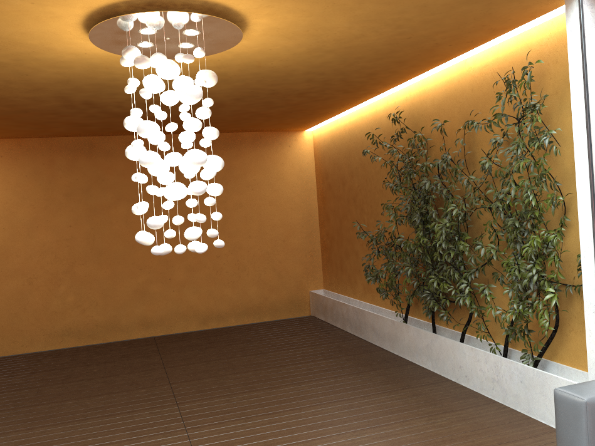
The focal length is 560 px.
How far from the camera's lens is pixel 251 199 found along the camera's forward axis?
873 cm

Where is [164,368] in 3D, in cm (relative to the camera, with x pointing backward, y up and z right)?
(-639, -168, -153)

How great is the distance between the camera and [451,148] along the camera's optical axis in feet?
17.9

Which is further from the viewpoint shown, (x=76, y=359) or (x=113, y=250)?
(x=113, y=250)

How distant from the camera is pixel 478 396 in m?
4.80

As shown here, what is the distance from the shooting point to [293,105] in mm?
6772

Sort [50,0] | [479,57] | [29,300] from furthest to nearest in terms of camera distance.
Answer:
1. [29,300]
2. [479,57]
3. [50,0]

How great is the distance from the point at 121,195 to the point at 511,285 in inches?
225

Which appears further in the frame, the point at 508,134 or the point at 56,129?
the point at 56,129

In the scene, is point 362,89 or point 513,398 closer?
point 513,398

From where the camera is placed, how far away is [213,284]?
855cm

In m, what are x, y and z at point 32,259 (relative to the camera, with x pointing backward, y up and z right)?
(-7.75, -0.51, -3.72)

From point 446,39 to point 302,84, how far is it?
1.67m

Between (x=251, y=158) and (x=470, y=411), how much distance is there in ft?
17.6

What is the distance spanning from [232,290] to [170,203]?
505 centimetres

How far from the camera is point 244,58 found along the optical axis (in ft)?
15.0

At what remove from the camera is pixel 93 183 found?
26.2 feet

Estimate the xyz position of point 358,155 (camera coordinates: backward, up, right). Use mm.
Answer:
(-7467, 905, 816)

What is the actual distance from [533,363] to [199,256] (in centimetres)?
533

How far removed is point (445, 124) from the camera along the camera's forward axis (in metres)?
5.50

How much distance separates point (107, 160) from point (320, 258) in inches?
143

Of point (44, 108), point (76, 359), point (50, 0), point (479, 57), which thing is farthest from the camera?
point (76, 359)

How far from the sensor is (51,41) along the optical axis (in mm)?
3793
